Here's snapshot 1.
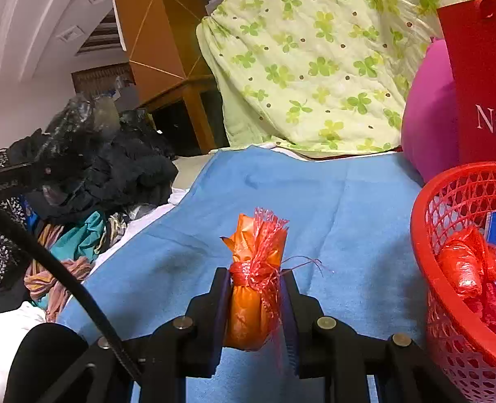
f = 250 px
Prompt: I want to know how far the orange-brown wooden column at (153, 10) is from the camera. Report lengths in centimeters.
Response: About 96.0 centimetres.

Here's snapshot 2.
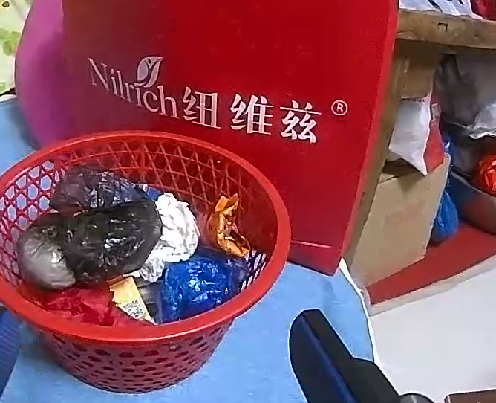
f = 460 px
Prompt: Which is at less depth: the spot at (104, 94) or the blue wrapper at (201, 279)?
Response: The blue wrapper at (201, 279).

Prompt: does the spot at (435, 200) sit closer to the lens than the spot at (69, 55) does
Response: Nope.

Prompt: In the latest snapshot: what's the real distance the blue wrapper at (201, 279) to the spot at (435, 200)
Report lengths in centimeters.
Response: About 82.9 centimetres.

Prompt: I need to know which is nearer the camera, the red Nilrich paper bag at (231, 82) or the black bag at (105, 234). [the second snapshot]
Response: The black bag.

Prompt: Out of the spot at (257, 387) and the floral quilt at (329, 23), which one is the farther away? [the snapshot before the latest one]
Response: The floral quilt at (329, 23).

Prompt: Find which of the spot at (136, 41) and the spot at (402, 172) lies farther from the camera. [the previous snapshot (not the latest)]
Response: The spot at (136, 41).

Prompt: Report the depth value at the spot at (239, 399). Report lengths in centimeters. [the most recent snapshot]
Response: About 37.6 centimetres.

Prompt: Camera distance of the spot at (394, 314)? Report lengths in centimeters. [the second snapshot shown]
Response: About 100.5 centimetres.

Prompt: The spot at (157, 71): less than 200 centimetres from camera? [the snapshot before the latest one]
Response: Yep.

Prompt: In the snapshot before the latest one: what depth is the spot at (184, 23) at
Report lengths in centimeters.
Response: About 105.4 centimetres.

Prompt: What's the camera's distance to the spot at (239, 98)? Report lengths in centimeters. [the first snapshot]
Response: About 118.4 centimetres.

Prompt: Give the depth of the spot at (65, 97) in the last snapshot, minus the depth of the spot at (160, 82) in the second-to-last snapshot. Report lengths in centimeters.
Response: -57.2 centimetres.

